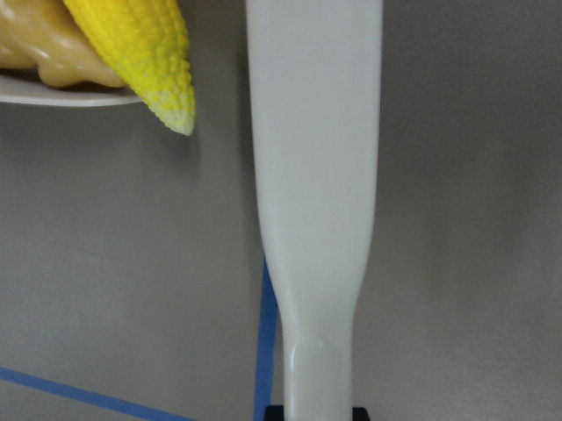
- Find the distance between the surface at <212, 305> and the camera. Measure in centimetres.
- 23.4 cm
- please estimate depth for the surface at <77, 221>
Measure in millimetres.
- 246 mm
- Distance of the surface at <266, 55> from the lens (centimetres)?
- 11.1 cm
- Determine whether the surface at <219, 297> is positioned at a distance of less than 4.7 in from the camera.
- no
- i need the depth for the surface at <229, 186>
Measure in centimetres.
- 21.5 cm
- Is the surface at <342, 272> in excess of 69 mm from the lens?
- yes
